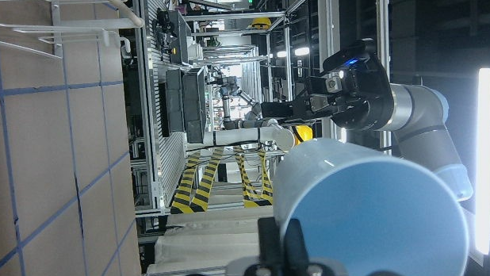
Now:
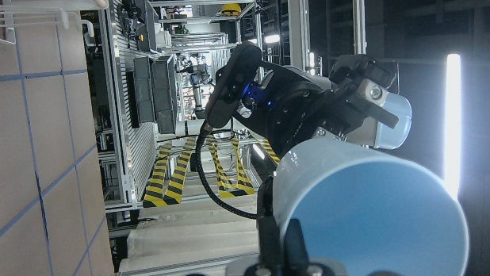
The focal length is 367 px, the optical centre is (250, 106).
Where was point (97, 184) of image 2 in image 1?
[129, 189]
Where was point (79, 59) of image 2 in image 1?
[116, 71]
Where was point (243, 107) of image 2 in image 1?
moved
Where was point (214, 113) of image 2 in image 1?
moved
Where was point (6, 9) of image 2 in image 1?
[56, 28]
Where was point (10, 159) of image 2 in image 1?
[54, 161]
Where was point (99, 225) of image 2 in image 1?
[129, 227]
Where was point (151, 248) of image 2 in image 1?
[177, 254]
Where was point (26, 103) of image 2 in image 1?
[69, 111]
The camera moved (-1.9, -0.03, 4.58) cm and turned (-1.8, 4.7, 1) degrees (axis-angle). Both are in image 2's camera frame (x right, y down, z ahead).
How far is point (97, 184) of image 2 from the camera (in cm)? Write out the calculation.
Same point in image 1: (129, 189)
Lens distortion: small
With the camera's turn undone = (129, 189) rotated by (1.8, -4.7, -1) degrees = (97, 182)
Shift in y = 182 - 184 = -2 px, too small to triangulate
Depth by eye ≈ 118.5 cm
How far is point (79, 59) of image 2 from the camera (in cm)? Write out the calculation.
Same point in image 1: (116, 71)
Lens distortion: small
With the camera's turn undone = (116, 71) rotated by (1.8, -4.7, -1) degrees = (79, 61)
Shift in y = 61 - 59 = 2 px, too small to triangulate
Depth by eye ≈ 110.7 cm
